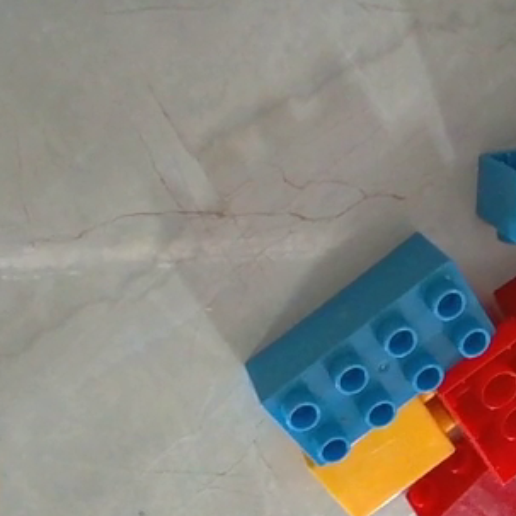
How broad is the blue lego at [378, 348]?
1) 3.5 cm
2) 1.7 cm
1) 3.5 cm
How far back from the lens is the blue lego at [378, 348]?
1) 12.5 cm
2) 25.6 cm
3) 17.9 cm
3) 17.9 cm
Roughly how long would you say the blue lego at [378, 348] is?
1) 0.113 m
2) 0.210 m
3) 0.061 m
3) 0.061 m
